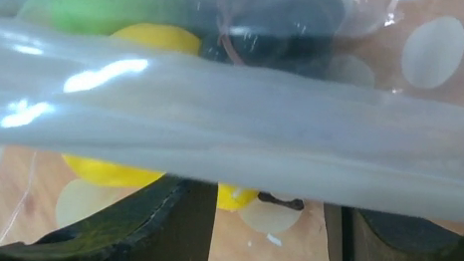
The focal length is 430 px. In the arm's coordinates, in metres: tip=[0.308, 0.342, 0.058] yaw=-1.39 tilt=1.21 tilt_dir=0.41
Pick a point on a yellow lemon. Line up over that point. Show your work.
Yellow lemon: pixel (165, 38)
Where the gripper would land: (312, 168)
Offset right in the image ≈ -0.045 m
Offset up in the image ≈ 0.052 m
Image right, in the arm's axes = (cos(yaw), sin(yaw)) = (cos(-1.39), sin(-1.39)) = (0.180, -0.984)
Image up, in the arm's axes = (-sin(yaw), cos(yaw)) = (0.984, 0.180)
Move = offset right * image right + offset up * image up = -0.045 * (0.180, -0.984) + 0.052 * (0.984, 0.180) = (0.043, 0.054) m
Goal = tip + move = (0.308, 0.342) + (0.043, 0.054) = (0.351, 0.396) m
Length of the move = sqrt(0.043^2 + 0.054^2) = 0.069 m
Lined up before moving (within 0.02 m)? 0.069 >= 0.02, so no
